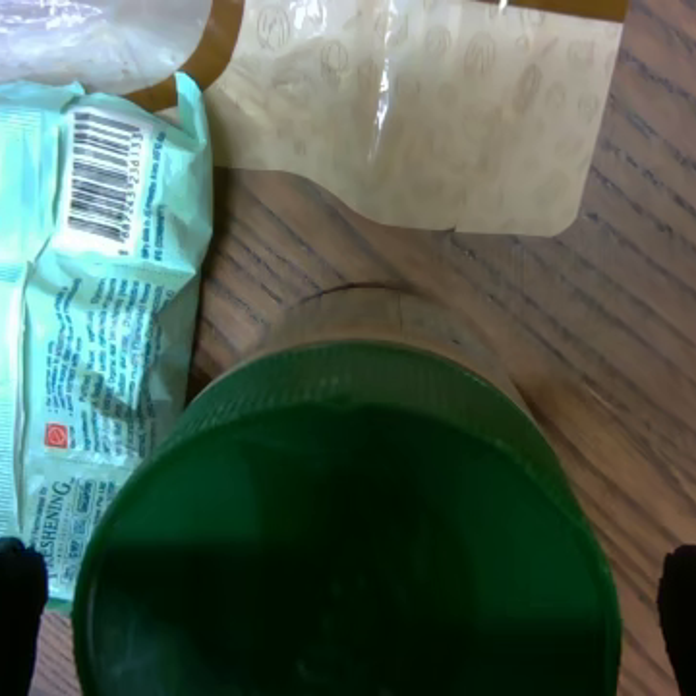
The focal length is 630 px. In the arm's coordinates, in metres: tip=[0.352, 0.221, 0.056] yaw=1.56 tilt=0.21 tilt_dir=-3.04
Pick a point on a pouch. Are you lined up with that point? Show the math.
Pouch: at (416, 107)
Spot straight below the gripper: (362, 575)
Gap right in the picture ≈ 0.008 m
Gap up in the picture ≈ 0.073 m
Picture right, in the arm's axes = (cos(yaw), sin(yaw)) = (cos(1.56), sin(1.56)) = (0.011, 1.000)
Picture up, in the arm's axes = (-sin(yaw), cos(yaw)) = (-1.000, 0.011)
Move = gap right × picture right + gap up × picture up = 0.008 × (0.011, 1.000) + 0.073 × (-1.000, 0.011) = (-0.073, 0.009) m
New position = tip + move = (0.352, 0.221) + (-0.073, 0.009) = (0.279, 0.230) m
Length of the move = √((-0.073)² + 0.009²) = 0.074 m
Lined up (within 0.02 m)? 0.074 ≥ 0.02, so no
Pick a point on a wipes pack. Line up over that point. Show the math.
Wipes pack: at (22, 331)
Spot straight below the gripper: (362, 575)
Gap right in the picture ≈ -0.072 m
Gap up in the picture ≈ 0.028 m
Picture right, in the arm's axes = (cos(yaw), sin(yaw)) = (cos(1.56), sin(1.56)) = (0.011, 1.000)
Picture up, in the arm's axes = (-sin(yaw), cos(yaw)) = (-1.000, 0.011)
Move = gap right × picture right + gap up × picture up = -0.072 × (0.011, 1.000) + 0.028 × (-1.000, 0.011) = (-0.029, -0.072) m
New position = tip + move = (0.352, 0.221) + (-0.029, -0.072) = (0.323, 0.149) m
Length of the move = √((-0.029)² + (-0.072)²) = 0.078 m
Lined up already (within 0.02 m)? 0.078 ≥ 0.02, so no
